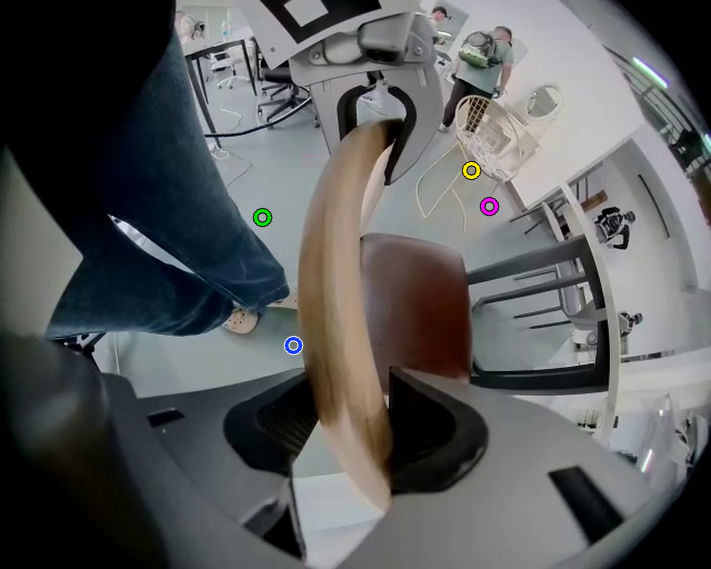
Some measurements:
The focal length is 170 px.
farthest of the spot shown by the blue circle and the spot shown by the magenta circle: the spot shown by the magenta circle
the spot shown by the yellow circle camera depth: 1378 mm
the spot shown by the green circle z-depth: 770 mm
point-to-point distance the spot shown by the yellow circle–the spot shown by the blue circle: 2231 mm
